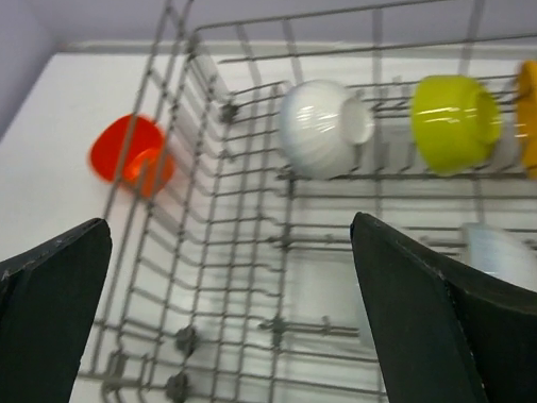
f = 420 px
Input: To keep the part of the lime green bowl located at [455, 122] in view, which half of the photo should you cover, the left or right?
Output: Left
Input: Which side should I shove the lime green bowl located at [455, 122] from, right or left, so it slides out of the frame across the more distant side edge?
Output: Right
